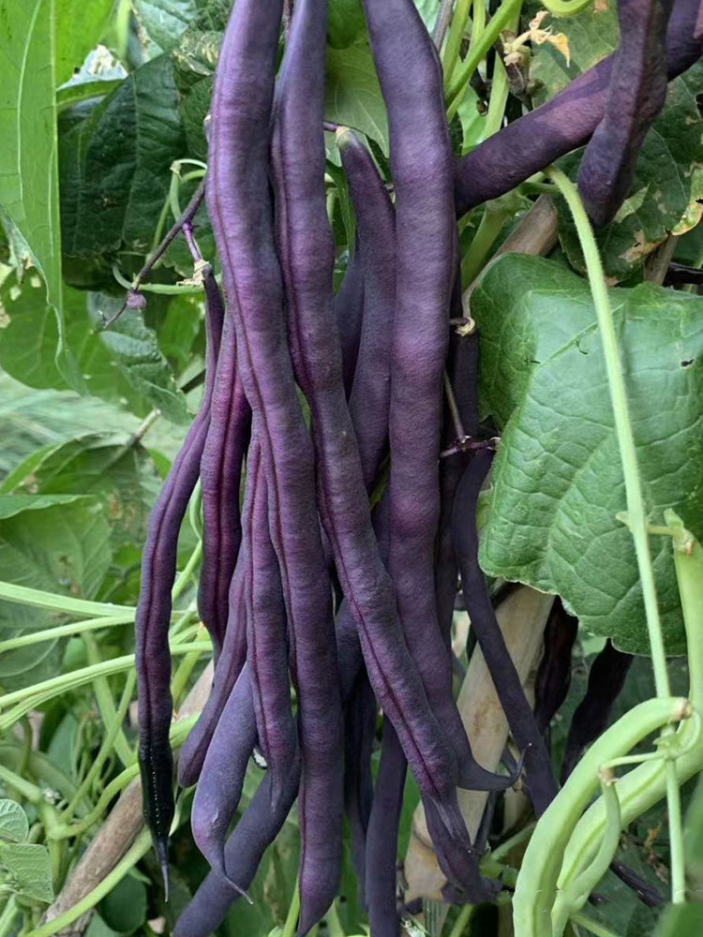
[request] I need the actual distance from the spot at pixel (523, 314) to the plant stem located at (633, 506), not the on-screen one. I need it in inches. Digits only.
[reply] 2
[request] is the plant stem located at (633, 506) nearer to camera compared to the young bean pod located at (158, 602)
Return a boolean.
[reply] true
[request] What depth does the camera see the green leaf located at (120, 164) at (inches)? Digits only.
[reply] 18
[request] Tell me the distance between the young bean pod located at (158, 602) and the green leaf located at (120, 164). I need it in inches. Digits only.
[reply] 6
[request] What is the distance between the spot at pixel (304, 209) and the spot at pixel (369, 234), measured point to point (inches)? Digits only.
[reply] 1
